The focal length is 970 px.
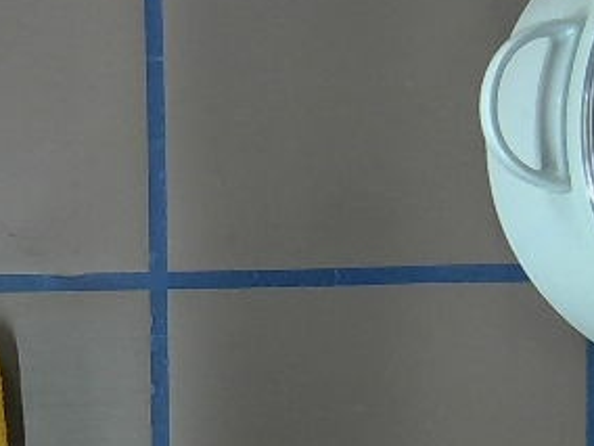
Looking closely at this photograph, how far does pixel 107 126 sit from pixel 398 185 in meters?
0.162

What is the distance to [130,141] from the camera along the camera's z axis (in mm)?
523

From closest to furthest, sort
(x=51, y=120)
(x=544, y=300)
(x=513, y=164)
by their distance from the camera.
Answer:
1. (x=513, y=164)
2. (x=51, y=120)
3. (x=544, y=300)

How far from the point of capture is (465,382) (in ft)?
1.804

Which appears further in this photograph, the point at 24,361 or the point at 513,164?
the point at 24,361

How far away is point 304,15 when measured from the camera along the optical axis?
21.03 inches

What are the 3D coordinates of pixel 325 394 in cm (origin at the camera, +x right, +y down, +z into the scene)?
(1.5, 9.5, 54.0)

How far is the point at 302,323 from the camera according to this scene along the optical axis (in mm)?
538

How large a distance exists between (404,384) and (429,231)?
8.5cm

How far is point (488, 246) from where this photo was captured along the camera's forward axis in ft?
1.803

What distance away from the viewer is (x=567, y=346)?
55.7 centimetres

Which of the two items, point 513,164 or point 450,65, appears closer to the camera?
point 513,164

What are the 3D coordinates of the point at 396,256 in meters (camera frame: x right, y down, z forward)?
(0.054, 0.018, 0.544)

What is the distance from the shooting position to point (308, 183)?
0.536 m

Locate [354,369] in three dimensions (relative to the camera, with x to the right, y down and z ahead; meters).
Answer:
(0.031, 0.081, 0.542)

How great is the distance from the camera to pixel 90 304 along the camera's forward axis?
52.3cm

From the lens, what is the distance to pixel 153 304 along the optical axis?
1.730 ft

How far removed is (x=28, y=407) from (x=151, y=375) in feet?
0.232

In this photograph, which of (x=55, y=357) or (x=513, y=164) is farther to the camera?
(x=55, y=357)

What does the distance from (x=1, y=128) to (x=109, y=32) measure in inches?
3.13

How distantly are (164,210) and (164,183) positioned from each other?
0.015m

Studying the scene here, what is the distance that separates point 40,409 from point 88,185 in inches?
5.00

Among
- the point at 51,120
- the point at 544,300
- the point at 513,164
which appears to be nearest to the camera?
the point at 513,164
